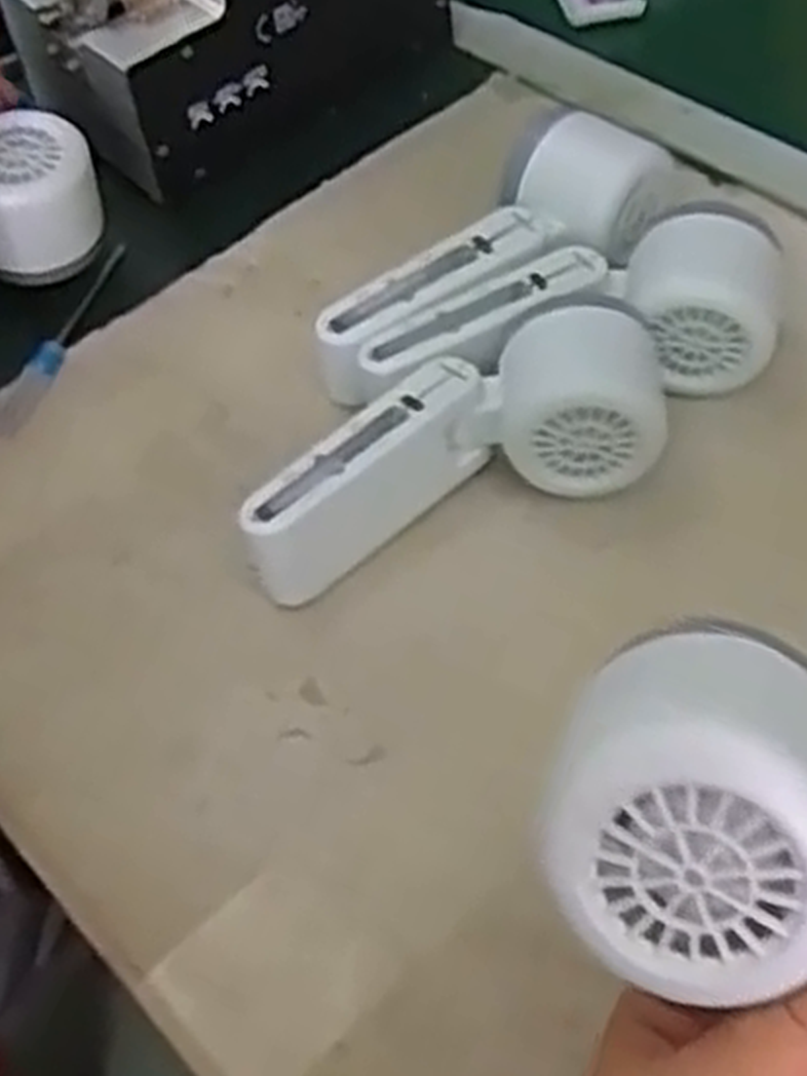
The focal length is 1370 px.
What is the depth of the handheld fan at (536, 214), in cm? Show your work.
Opposite edges: (336, 404), (635, 133)
Actual size ≈ 16.2 cm
Size in the image = √((635 - 336)² + (404 - 133)²) = 404 px
Depth = focal length × actual size / size in the image = 1370 × 16.2 / 404 = 54.9 cm
